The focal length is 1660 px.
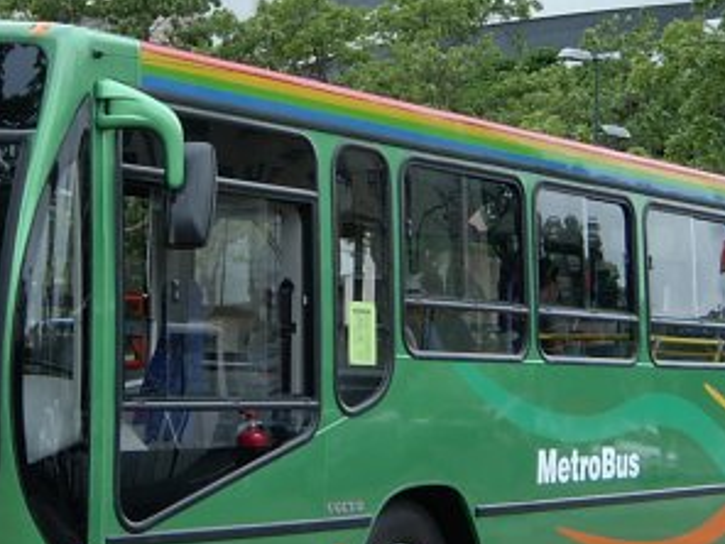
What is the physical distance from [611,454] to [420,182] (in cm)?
226

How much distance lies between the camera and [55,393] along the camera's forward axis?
617 centimetres

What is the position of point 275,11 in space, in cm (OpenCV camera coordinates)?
(-175, -526, 3333)

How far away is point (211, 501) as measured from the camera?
6763 mm

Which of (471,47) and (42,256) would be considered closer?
(42,256)

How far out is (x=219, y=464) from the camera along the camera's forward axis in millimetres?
6861

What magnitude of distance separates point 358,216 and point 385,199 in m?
0.25

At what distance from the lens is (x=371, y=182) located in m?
7.87

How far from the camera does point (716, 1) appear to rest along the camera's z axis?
26935 millimetres

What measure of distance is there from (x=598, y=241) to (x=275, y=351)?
2937 mm

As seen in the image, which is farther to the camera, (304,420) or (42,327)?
(304,420)

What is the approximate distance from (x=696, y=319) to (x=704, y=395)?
1.56 feet

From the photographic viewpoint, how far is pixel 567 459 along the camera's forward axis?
9104 millimetres

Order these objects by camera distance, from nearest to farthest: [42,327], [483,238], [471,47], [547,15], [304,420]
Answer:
[42,327] → [304,420] → [483,238] → [471,47] → [547,15]

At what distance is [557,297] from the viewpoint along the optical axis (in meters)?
9.11

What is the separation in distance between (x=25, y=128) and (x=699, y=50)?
2134cm

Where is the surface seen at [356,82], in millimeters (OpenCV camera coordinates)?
(-119, -3572, 31192)

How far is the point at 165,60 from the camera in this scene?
22.4ft

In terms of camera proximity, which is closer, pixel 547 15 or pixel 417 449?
pixel 417 449

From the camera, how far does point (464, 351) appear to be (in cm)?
836

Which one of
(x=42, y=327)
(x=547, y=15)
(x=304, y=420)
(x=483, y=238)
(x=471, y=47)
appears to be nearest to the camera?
(x=42, y=327)

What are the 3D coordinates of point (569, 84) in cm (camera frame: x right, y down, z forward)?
(426, -387, 3445)

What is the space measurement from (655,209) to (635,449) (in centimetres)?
148
